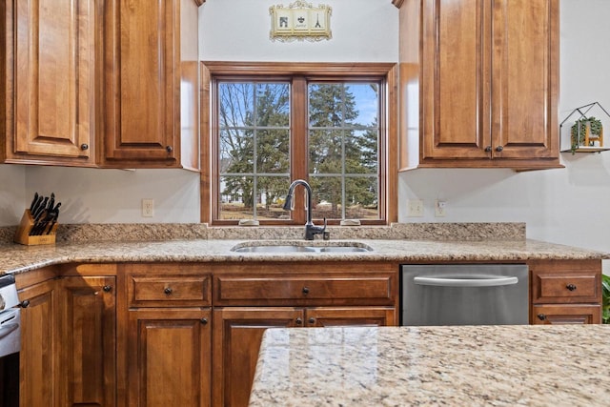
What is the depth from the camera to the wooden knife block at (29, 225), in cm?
218.6
